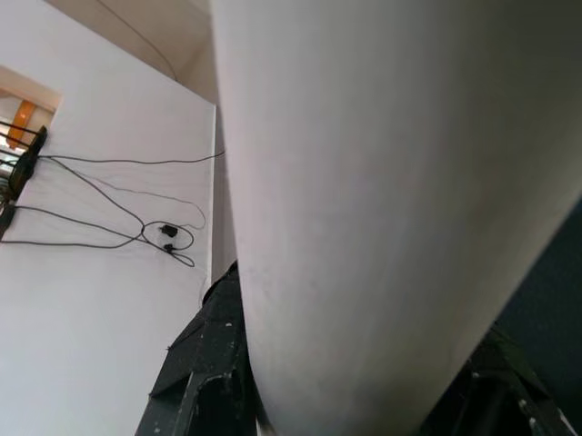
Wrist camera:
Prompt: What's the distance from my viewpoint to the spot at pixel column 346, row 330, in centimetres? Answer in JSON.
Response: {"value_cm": 5.7}

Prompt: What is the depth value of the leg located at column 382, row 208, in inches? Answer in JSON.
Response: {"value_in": 1.9}

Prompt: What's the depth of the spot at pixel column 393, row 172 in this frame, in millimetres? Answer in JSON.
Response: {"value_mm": 47}

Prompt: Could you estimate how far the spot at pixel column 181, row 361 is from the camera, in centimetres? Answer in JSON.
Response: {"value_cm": 6.4}

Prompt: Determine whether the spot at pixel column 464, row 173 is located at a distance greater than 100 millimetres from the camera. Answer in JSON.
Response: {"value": false}

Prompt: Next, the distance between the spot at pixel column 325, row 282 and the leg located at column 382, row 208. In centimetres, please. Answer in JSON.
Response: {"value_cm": 1.4}

